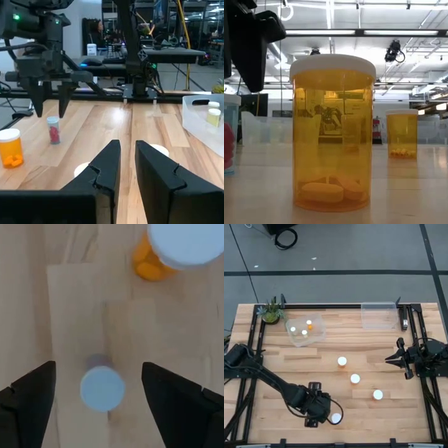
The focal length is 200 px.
Forward gap along the approach axis between gripper tips and the wider orange translucent bottle at <176, 252>? 19 mm
Is the pointing axis of your fingers within 40 mm of the wider orange translucent bottle at <176, 252>? no
